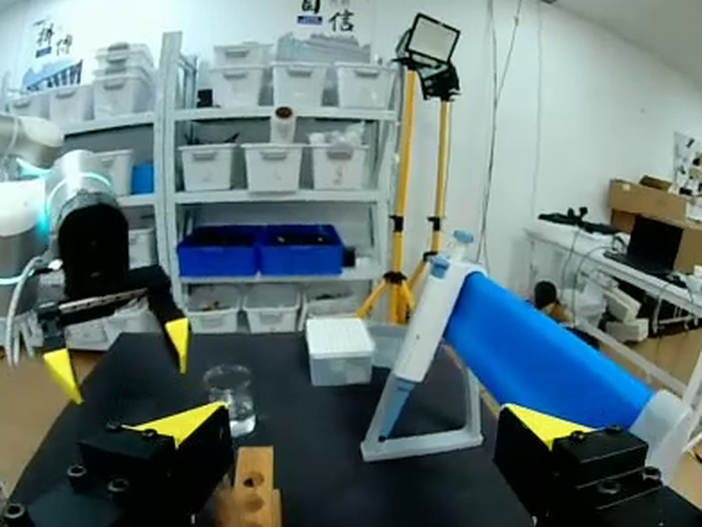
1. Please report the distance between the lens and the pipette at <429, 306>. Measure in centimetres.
32.1cm
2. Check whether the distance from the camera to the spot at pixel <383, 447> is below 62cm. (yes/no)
Yes
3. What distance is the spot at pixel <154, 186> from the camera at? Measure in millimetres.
1695mm
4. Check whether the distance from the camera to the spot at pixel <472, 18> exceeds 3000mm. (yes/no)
No
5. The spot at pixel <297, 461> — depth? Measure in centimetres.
42.8cm
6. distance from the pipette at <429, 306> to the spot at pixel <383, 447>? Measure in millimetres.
234mm
